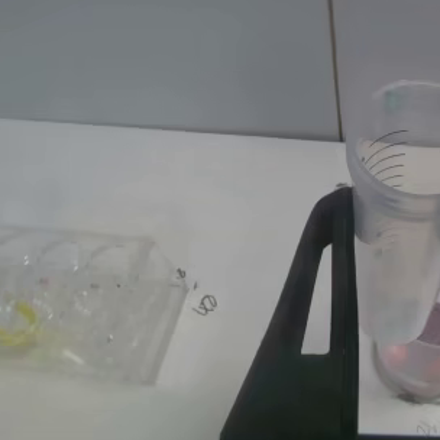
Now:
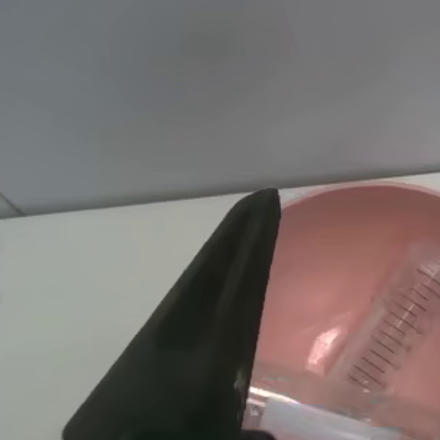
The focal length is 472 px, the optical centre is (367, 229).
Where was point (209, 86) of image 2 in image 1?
out of view
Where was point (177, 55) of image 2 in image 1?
out of view
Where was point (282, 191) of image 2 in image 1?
out of view
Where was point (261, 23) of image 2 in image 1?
out of view
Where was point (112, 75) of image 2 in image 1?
out of view
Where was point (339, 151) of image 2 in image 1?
out of view
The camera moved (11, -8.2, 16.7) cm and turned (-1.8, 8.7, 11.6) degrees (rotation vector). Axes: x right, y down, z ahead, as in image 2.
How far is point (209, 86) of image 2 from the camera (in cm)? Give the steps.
In image 1: out of view, so can't triangulate
Depth ≈ 24.1 cm
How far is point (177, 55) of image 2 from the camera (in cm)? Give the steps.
In image 1: out of view, so can't triangulate
Depth ≈ 22.4 cm
